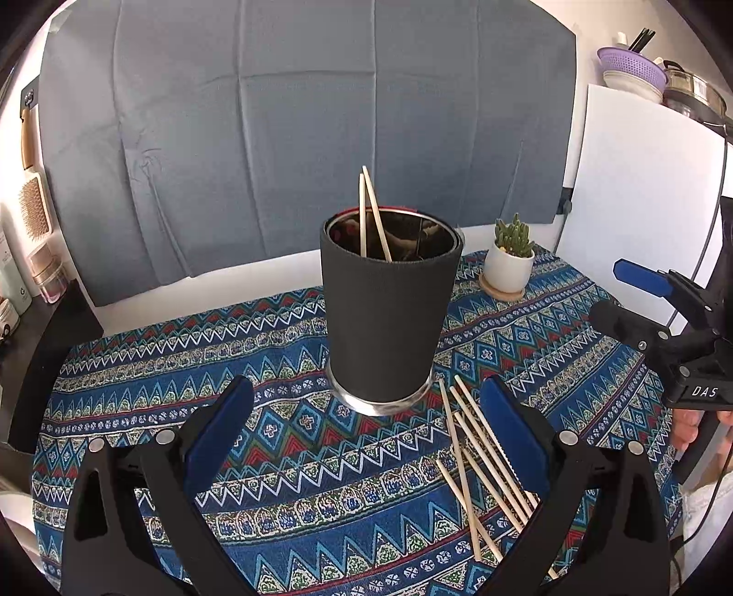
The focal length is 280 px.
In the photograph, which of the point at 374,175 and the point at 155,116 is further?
the point at 374,175

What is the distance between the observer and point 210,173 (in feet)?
1.126

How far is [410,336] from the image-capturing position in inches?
8.03

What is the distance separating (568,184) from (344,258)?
83.3 cm

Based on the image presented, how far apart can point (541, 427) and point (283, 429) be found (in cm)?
22.7

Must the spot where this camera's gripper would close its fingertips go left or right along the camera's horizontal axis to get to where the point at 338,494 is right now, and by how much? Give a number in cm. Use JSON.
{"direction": "left", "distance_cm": 2.1}

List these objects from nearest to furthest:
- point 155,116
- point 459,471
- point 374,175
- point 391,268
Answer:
point 391,268 < point 459,471 < point 155,116 < point 374,175

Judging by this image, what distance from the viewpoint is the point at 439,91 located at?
380mm

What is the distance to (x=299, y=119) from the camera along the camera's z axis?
1.138ft

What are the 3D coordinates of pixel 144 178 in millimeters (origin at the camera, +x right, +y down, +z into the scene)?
(-333, -181, 300)

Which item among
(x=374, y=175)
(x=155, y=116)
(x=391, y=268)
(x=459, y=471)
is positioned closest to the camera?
(x=391, y=268)

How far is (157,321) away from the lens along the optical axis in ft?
1.435

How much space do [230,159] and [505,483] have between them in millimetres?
513

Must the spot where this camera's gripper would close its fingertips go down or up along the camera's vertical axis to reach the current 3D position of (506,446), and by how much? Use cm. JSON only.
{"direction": "down", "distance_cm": 1.7}

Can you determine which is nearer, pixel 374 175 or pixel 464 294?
pixel 464 294

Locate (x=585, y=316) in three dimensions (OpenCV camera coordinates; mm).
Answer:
(375, 30, 373)

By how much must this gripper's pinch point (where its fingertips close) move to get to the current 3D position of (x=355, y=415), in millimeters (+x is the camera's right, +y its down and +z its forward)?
(-8, 77, 125)

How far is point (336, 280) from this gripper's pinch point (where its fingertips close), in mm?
80

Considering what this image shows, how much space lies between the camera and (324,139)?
37.8cm

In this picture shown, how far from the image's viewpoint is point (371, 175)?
442mm

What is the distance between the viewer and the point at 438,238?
0.753ft

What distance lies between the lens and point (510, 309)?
38.5 centimetres

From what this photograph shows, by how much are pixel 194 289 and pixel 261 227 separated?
16.9 centimetres

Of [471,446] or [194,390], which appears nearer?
[471,446]

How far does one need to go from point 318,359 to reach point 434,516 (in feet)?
0.670

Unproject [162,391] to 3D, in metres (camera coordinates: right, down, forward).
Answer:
(-0.234, 0.108, 0.253)

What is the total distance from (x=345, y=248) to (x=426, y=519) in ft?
0.780
